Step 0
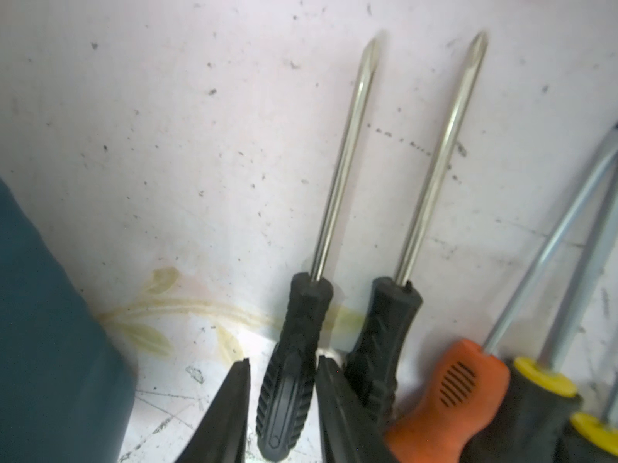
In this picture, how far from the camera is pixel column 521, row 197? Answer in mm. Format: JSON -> {"estimate_mm": 89}
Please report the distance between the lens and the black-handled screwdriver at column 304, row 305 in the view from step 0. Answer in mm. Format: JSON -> {"estimate_mm": 93}
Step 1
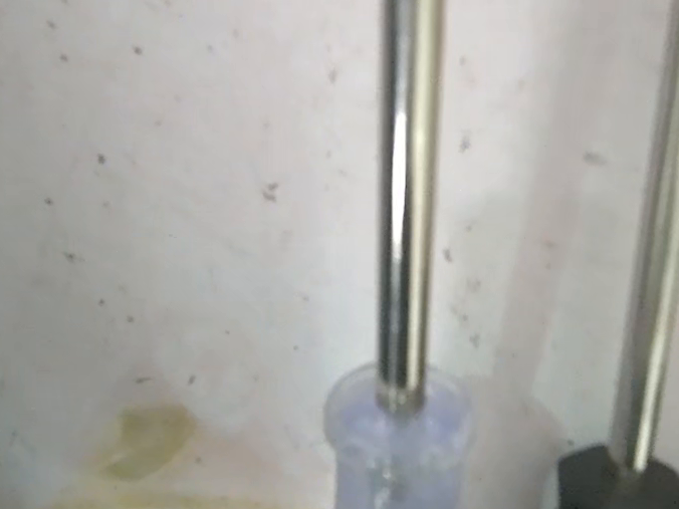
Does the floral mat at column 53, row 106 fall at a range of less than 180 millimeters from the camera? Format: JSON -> {"estimate": true}
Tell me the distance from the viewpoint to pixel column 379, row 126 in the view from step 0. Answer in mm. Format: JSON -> {"estimate_mm": 88}
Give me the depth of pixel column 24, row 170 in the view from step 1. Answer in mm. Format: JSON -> {"estimate_mm": 98}
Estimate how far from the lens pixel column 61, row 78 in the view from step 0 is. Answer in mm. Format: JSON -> {"estimate_mm": 94}
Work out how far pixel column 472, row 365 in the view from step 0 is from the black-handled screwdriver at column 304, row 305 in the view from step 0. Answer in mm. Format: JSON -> {"estimate_mm": 56}
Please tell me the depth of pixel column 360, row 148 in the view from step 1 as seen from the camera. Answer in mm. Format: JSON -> {"estimate_mm": 85}
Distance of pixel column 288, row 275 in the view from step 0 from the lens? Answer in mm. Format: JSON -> {"estimate_mm": 102}
